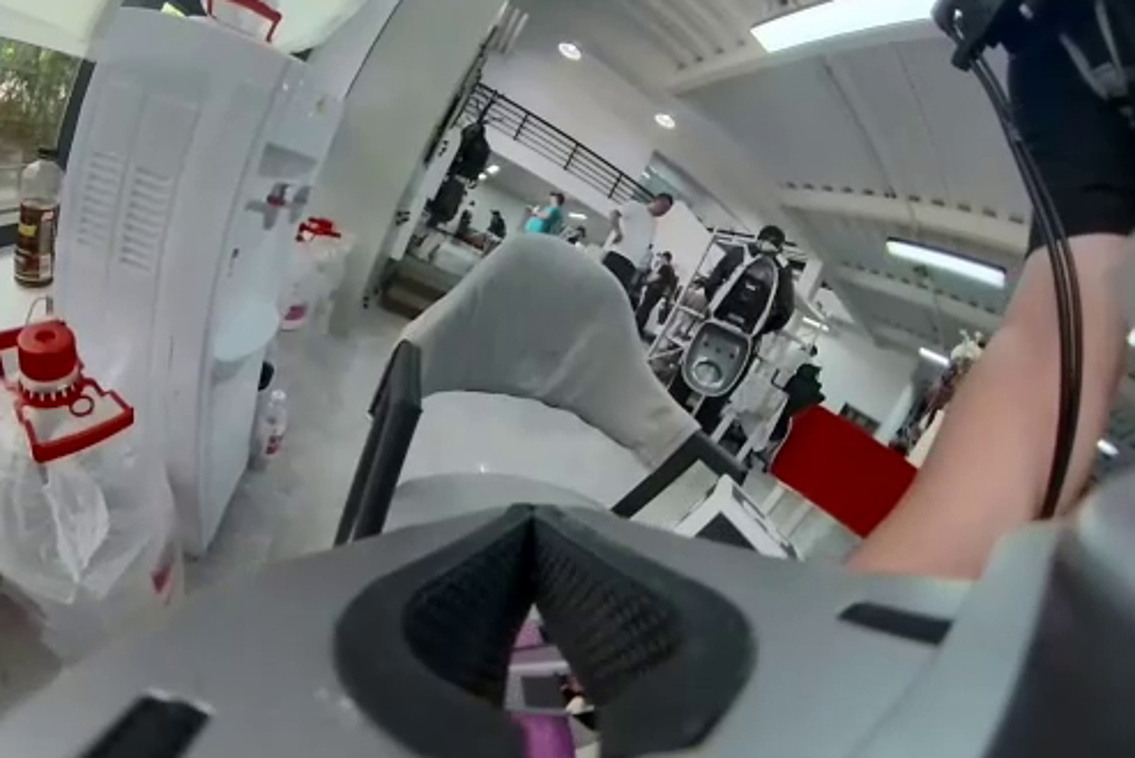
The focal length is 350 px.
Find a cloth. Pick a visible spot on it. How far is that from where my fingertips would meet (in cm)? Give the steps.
Where the fingertips would meet: at (559, 501), depth ≈ 11.0 cm
Cloth: at (542, 326), depth ≈ 57.8 cm
Ahead = object depth - fingertip depth = 57.8 - 11.0 = 46.8 cm
Right of the fingertips ≈ 0.4 cm
Down from the fingertips ≈ -7.9 cm
Distance = sqrt(ahead^2 + right^2 + down^2) = sqrt(46.8^2 + 0.4^2 + (-7.9)^2) = 47.5 cm
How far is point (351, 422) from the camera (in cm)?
110.1
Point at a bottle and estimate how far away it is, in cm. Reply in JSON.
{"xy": [270, 425], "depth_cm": 70.9}
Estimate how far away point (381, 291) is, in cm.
226.1
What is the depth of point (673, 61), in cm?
244.7
